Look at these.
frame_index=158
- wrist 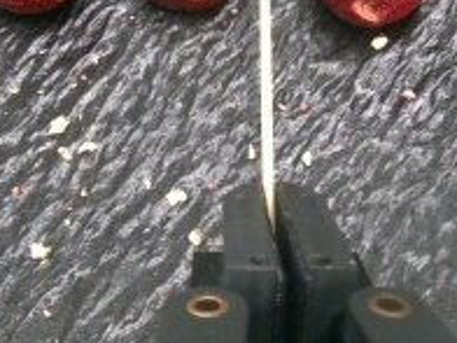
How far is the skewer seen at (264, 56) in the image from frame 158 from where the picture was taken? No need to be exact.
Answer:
Approximately 5 in.
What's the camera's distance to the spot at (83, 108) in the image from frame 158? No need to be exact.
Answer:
Approximately 5 in.
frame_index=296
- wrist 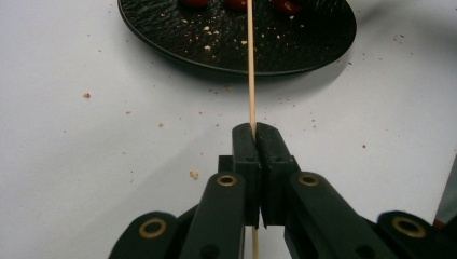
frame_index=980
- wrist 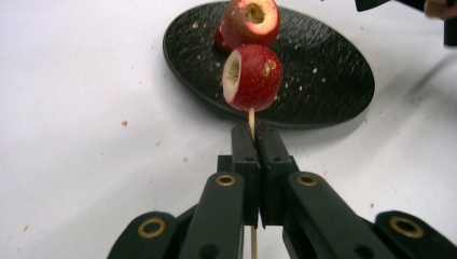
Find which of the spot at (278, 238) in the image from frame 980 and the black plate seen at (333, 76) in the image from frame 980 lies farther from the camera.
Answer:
The black plate seen at (333, 76) in the image from frame 980.
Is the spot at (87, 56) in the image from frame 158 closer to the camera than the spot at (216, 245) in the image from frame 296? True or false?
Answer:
False.
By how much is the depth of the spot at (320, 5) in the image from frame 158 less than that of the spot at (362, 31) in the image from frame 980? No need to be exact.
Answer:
8 in.
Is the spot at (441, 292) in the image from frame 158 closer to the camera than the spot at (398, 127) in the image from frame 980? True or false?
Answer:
True.
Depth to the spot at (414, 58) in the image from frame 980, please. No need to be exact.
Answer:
Approximately 12 in.
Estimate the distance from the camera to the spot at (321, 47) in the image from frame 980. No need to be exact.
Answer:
Approximately 10 in.
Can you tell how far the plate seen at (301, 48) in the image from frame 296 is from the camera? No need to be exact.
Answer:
Approximately 7 in.
